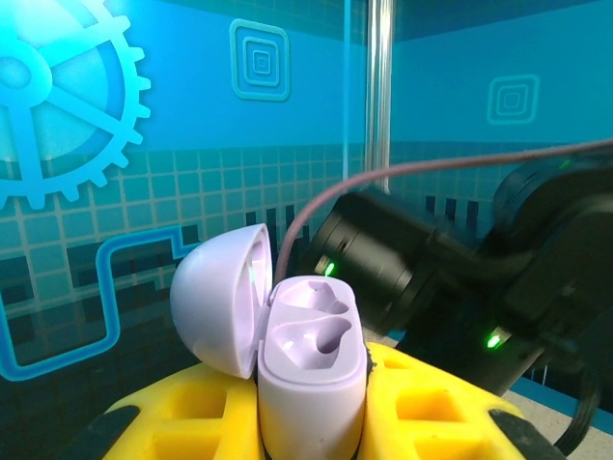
farther item, pixel (384, 22) vs pixel (571, 343)	pixel (384, 22)
pixel (313, 249) ↔ pixel (451, 186) distance (m)	0.596
less depth (pixel (328, 103) vs pixel (313, 249))	pixel (313, 249)
